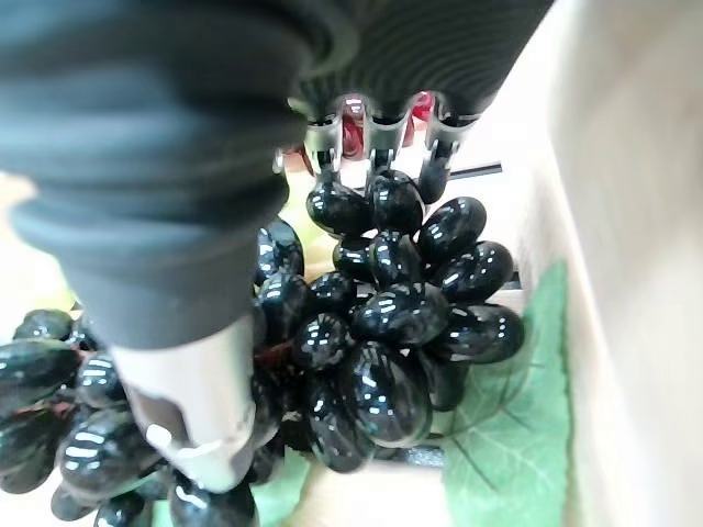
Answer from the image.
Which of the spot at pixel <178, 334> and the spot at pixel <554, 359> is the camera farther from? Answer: spot at pixel <554, 359>
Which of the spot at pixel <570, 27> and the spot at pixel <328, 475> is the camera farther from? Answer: spot at pixel <328, 475>
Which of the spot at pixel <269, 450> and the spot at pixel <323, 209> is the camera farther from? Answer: spot at pixel <323, 209>
